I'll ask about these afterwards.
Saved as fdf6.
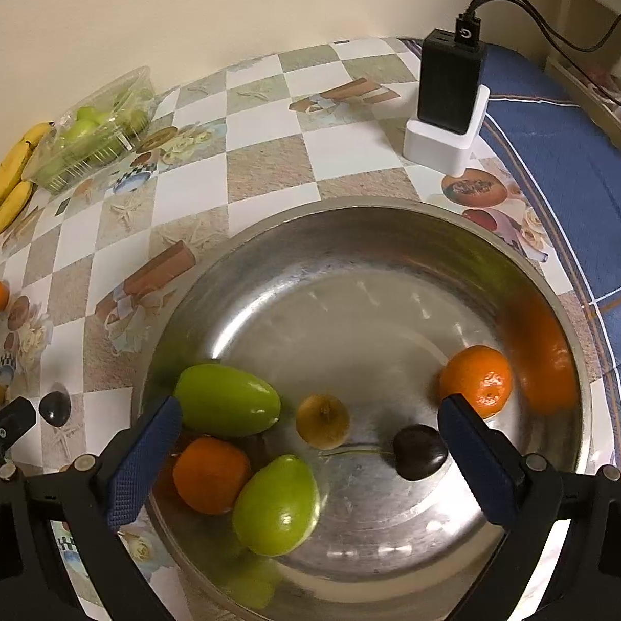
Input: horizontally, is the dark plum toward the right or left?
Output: right
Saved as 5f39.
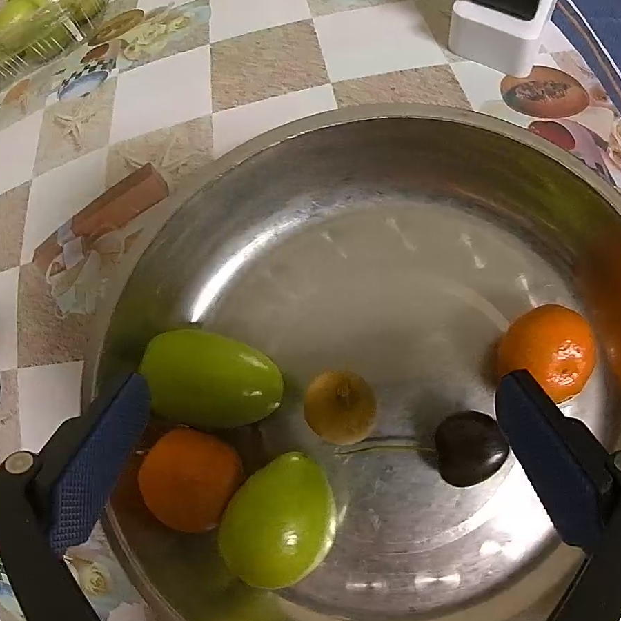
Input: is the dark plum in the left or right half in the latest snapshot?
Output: right
